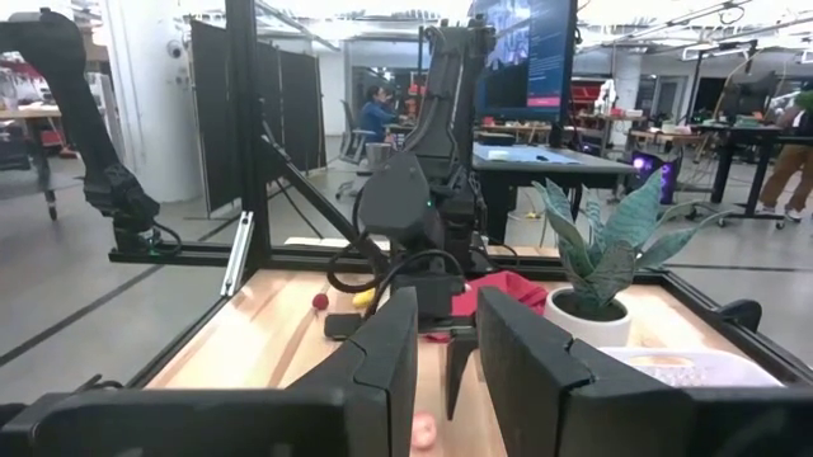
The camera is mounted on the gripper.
Seen from the wrist camera, the potted plant @ <602, 260> is offset from the fingertips by 0.198 metres to the right.
The z-distance from the camera to the potted plant @ <602, 260> is 0.441 metres.
